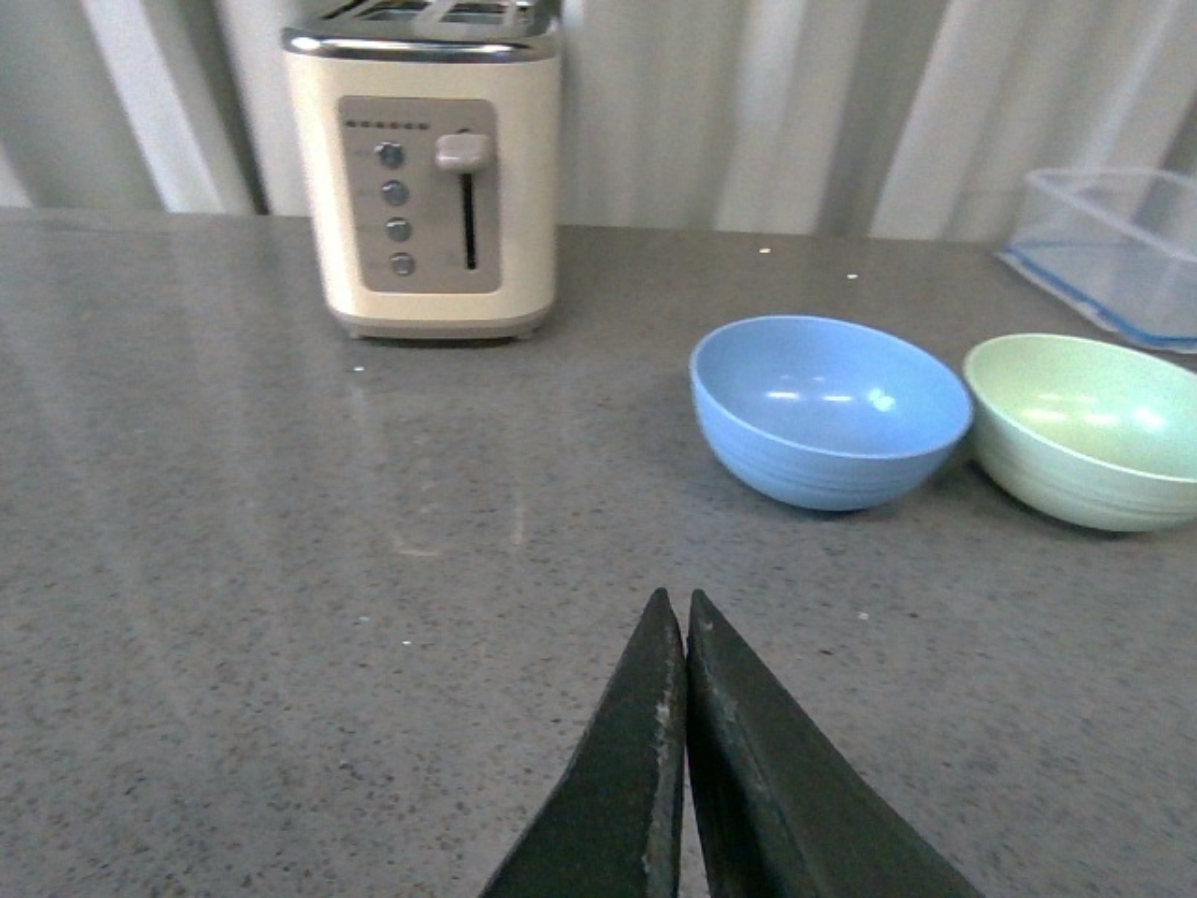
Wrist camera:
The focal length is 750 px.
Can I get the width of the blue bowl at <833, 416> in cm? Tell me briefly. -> Width-wise, the blue bowl at <833, 416> comes in at 13.0 centimetres.
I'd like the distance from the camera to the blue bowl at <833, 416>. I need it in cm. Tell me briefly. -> From the viewpoint of this photo, the blue bowl at <833, 416> is 42.1 centimetres away.
